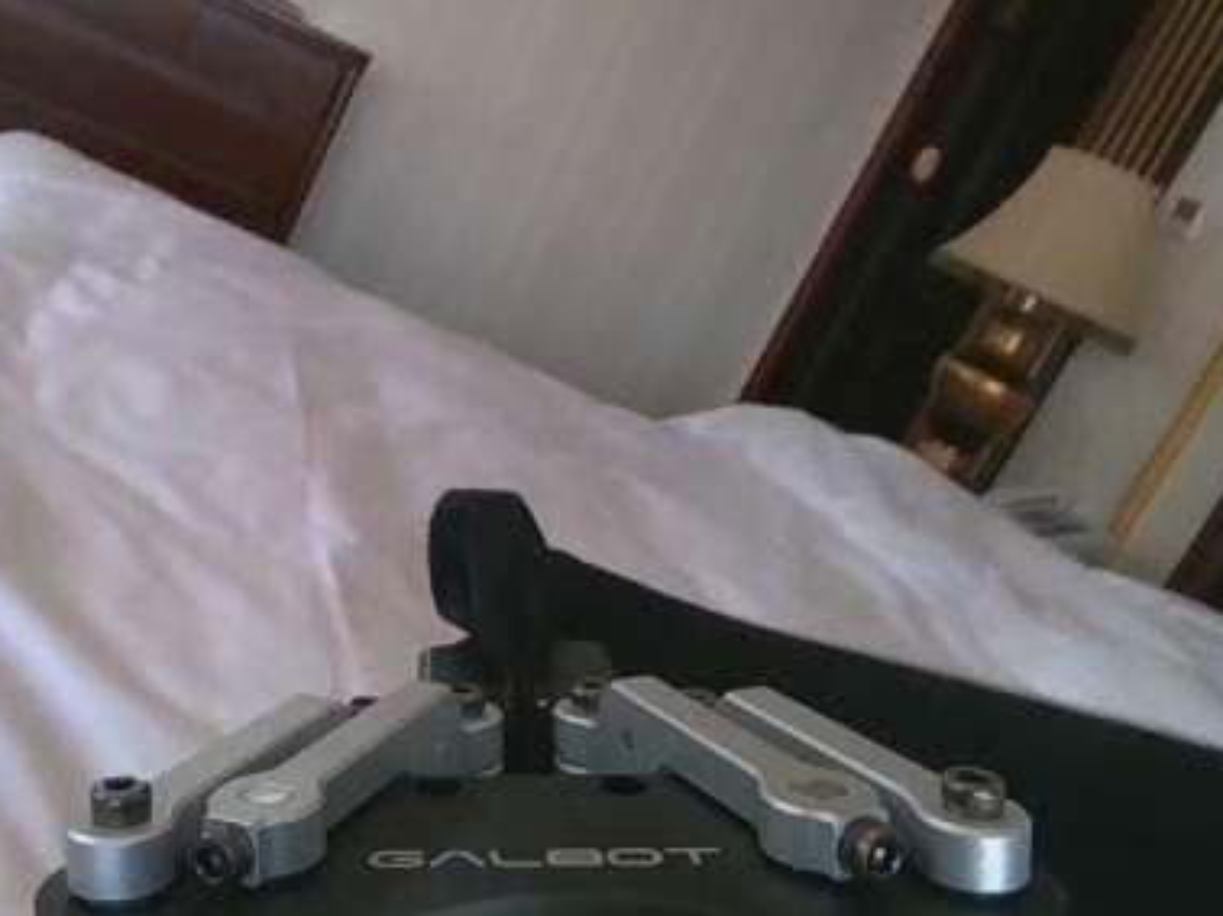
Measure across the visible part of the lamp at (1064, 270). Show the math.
True size ≈ 58.3 cm
Opposite edges: (930, 394), (1154, 188)
Size in the image = √((1154 − 930)² + (394 − 188)²) = 304 px
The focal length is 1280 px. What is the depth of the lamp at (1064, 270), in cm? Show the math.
Depth = focal length × true size ÷ size in the image = 1280 × 58.3 ÷ 304 = 245.5 cm
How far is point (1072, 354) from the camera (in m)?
2.791
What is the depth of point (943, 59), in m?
3.660
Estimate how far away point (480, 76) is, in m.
3.558
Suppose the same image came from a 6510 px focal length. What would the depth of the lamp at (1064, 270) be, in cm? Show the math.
Depth = focal length × true size ÷ size in the image = 6510 × 58.3 ÷ 304 = 1248.5 cm
